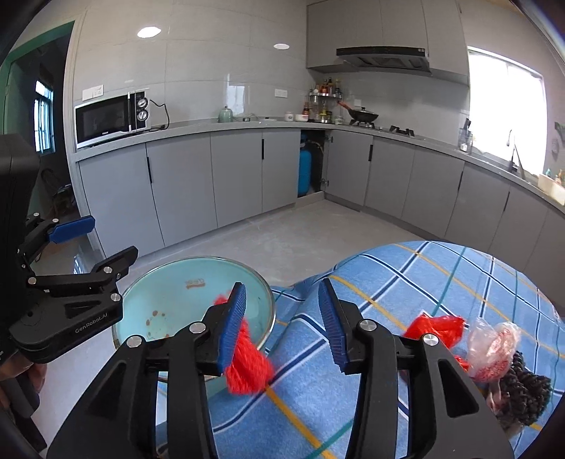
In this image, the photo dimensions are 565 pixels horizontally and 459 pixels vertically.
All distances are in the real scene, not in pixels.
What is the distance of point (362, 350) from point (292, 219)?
69.03 inches

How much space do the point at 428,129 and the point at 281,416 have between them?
2411 millimetres

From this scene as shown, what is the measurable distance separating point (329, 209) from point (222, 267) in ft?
5.854

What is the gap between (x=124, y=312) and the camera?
9.23 inches

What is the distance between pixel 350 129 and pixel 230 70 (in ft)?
3.985

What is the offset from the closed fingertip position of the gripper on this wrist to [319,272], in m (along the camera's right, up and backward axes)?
(0.227, -0.202, -1.122)

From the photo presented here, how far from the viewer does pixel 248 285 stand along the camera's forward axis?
0.324 m

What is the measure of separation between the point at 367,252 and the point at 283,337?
213mm

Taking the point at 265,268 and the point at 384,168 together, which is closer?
the point at 265,268

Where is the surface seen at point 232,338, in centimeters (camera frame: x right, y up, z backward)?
(-2.0, -4.6, -8.4)

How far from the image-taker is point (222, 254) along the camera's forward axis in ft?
4.487

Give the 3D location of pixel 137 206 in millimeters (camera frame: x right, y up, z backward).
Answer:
(-794, 143, -1028)

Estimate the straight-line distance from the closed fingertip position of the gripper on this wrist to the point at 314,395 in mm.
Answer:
103

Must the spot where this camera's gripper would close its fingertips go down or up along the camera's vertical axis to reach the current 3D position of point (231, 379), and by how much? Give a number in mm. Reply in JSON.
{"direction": "down", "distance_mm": 92}

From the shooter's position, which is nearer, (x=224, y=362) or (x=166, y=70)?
(x=224, y=362)

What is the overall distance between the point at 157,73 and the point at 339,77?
2.039m

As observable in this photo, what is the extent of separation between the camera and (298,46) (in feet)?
5.935

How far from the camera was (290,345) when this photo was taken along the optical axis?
0.192 meters

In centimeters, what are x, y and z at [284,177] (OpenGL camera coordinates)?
(3.3, 43.6, -173.3)

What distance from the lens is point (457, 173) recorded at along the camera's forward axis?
1.180m

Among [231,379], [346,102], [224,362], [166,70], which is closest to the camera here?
[224,362]

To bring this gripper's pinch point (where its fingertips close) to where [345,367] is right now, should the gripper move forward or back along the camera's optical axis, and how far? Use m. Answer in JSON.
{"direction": "back", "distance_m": 0.067}

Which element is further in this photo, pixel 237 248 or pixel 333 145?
pixel 333 145

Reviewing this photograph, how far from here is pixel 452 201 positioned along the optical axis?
128.5 centimetres

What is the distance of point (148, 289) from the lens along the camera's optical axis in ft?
0.964

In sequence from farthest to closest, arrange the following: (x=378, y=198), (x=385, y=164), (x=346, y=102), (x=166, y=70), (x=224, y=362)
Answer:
(x=346, y=102) > (x=378, y=198) > (x=385, y=164) > (x=166, y=70) > (x=224, y=362)

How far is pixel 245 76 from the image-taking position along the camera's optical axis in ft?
5.394
